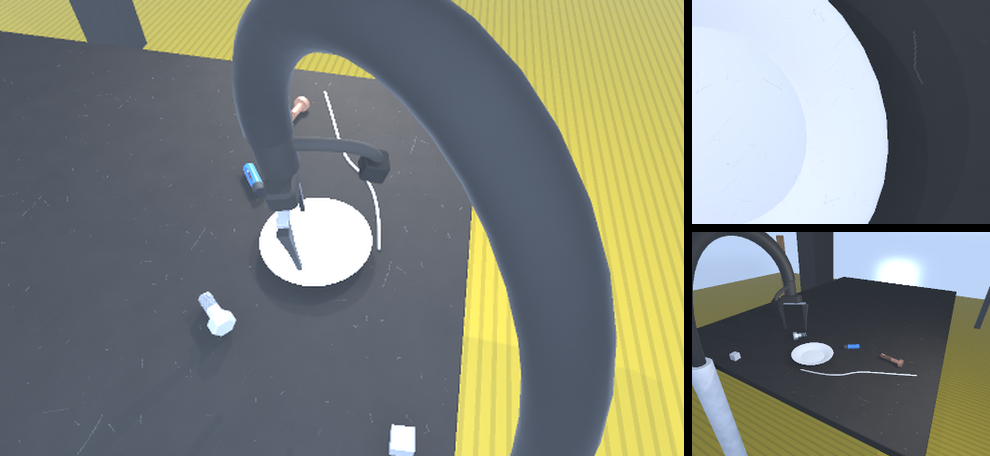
Please estimate how far the plate @ (x=717, y=124) lies from point (x=867, y=38). Measure in inches. Answer in a sentence.
The 3D distance between the plate @ (x=717, y=124) and point (x=867, y=38) comes to 3.2 inches.
So how far away from us is the plate @ (x=717, y=124) in this picture? Measure in inches. Answer in a sentence.
The camera depth at the plate @ (x=717, y=124) is 9.8 inches.
Camera-to-point (x=824, y=51) range? Measure in inches. Answer in a sentence.
The estimated depth of point (x=824, y=51) from the camera is 8.9 inches.
